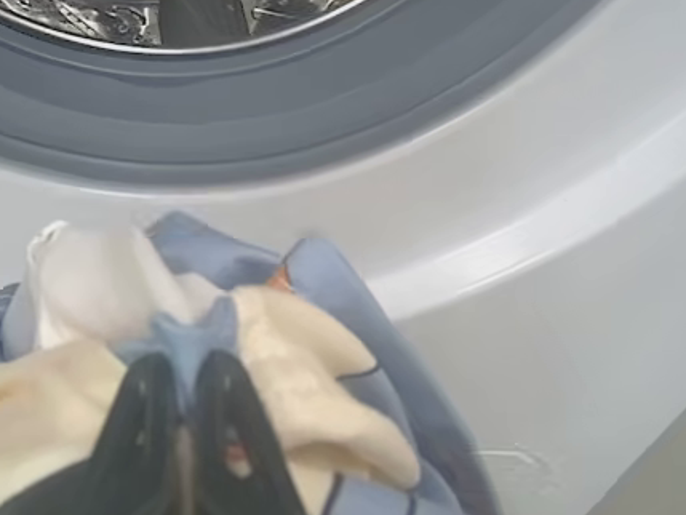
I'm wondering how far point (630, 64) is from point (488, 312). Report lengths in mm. 116 millimetres
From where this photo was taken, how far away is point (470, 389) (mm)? 396 millimetres
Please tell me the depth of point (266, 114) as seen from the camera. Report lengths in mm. 271 millimetres
